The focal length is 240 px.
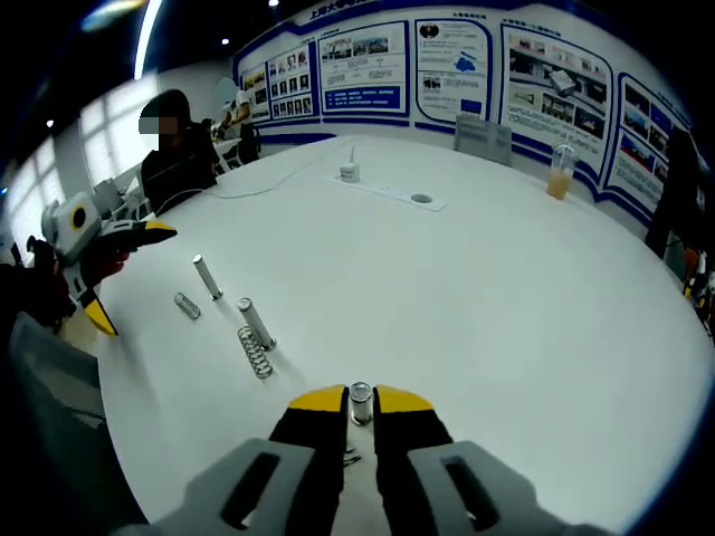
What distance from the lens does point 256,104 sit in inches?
116.04

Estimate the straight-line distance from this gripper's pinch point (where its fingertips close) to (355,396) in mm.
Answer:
19

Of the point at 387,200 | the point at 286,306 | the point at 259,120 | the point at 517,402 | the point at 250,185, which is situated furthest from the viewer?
the point at 259,120

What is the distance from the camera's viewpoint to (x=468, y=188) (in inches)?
18.74

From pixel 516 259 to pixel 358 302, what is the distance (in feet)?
0.764

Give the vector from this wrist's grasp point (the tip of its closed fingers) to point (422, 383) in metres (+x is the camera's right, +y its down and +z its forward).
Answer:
(0.044, 0.023, 0.043)

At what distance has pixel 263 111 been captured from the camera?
295.4 cm

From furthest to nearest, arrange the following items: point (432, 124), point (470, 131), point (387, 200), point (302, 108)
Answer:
point (302, 108)
point (432, 124)
point (470, 131)
point (387, 200)

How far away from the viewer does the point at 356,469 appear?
0.120 m

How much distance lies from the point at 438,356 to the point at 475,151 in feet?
5.489

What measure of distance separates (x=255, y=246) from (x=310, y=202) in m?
0.149

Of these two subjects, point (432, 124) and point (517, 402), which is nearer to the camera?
point (517, 402)

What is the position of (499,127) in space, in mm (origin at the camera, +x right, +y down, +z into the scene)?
(986, -1058, 1219)

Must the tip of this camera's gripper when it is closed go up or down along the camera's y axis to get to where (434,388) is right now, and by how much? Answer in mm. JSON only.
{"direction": "down", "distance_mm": 26}

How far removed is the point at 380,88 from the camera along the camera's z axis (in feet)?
5.825

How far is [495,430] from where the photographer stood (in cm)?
13.0

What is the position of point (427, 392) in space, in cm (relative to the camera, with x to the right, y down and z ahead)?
(5.1, 9.1, 16.3)

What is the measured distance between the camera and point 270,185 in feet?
1.669

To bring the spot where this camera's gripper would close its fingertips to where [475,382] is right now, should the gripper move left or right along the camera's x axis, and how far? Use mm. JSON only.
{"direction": "right", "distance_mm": 90}

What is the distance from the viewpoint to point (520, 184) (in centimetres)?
54.5

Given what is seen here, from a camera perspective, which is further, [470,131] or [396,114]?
[396,114]

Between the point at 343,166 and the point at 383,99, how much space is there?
2064mm

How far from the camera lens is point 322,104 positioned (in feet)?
7.503

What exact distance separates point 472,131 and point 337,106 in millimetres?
1662

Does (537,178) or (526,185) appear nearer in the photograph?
(526,185)

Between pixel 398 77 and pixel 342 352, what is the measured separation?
2392 mm

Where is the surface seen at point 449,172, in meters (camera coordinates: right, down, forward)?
(0.239, -0.281, 0.564)
